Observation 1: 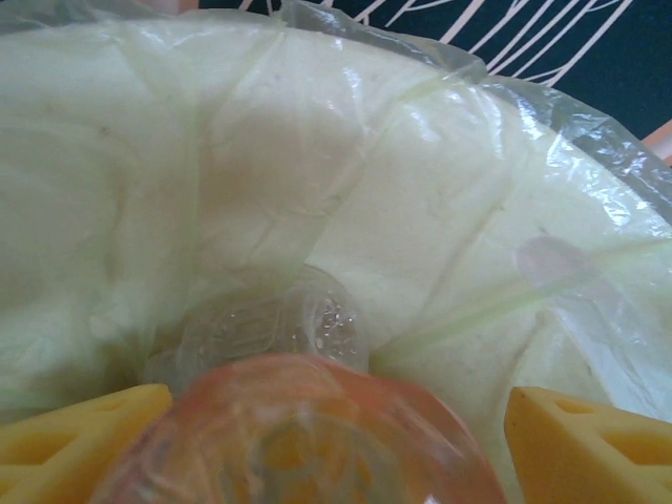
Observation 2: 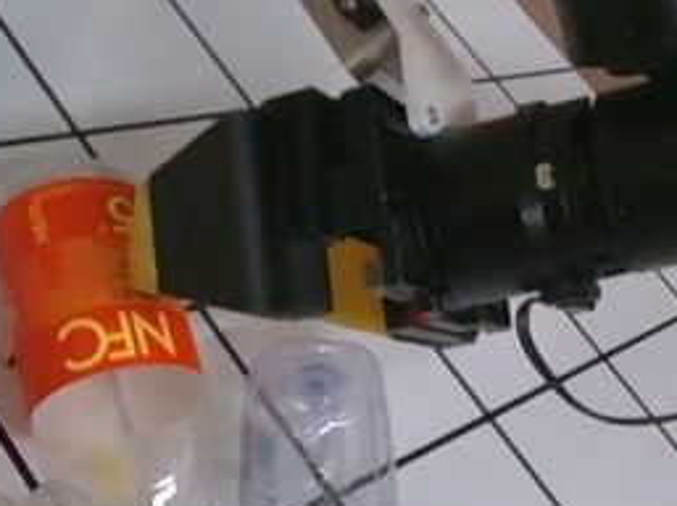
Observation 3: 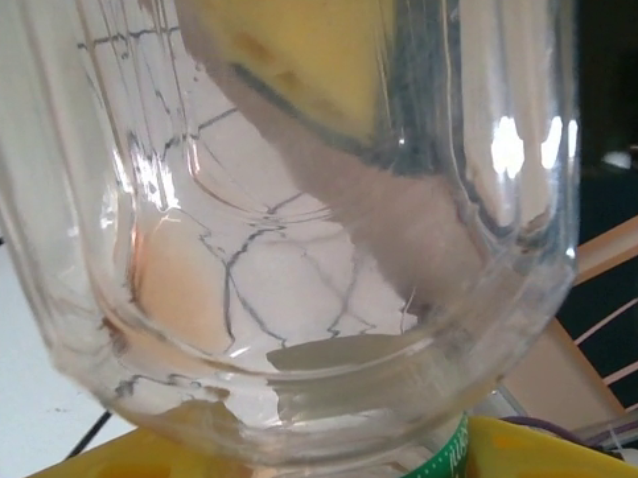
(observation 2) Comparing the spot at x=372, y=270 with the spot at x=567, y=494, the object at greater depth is the spot at x=567, y=494.
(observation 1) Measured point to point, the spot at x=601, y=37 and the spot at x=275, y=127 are 21 centimetres apart.
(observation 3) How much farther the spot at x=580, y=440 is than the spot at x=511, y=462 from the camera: 59 centimetres.
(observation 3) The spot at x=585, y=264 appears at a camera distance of 58 centimetres.
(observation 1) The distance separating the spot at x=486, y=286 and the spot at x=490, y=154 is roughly 6 centimetres.
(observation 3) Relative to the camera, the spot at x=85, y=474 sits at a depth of 7 centimetres.
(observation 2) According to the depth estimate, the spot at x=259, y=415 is 39 centimetres from the camera.
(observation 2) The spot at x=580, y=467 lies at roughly 48 centimetres from the camera.
